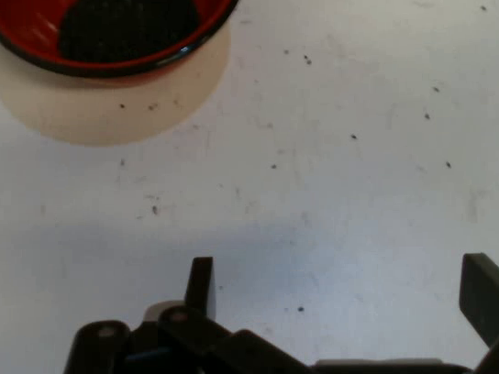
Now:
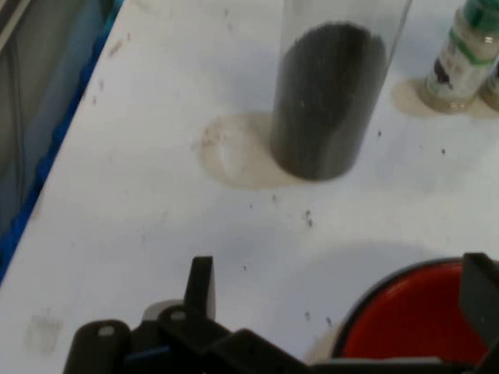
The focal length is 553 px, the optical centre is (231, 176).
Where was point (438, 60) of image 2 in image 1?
out of view
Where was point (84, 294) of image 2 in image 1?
out of view
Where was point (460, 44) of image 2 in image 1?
out of view
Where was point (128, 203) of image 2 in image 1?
out of view
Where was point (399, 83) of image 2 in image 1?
out of view
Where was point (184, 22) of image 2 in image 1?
out of view
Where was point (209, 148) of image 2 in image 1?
out of view
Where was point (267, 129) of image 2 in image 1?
out of view
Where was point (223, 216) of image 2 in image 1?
out of view
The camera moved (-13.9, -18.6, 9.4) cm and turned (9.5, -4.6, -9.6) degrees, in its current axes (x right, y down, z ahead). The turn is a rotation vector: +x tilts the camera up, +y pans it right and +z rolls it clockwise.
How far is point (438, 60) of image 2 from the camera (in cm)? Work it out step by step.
In image 1: out of view, so can't triangulate
Depth ≈ 40.1 cm
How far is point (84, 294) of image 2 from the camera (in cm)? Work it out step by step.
In image 1: out of view, so can't triangulate
Depth ≈ 34.4 cm
